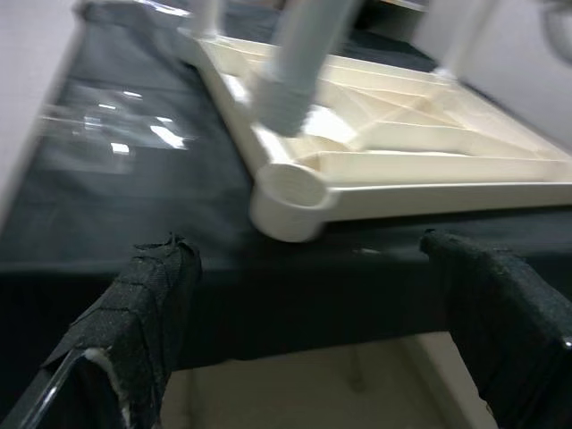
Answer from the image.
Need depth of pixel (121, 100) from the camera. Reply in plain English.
Pixel (121, 100) has a depth from the camera of 35.5 cm.
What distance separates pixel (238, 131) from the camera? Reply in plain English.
The z-distance from the camera to pixel (238, 131) is 35.1 cm.
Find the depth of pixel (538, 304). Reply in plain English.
From where the picture was taken, pixel (538, 304) is about 6.5 cm away.
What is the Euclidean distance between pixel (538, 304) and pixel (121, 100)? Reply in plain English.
The segment joining pixel (538, 304) and pixel (121, 100) has a length of 38.4 cm.
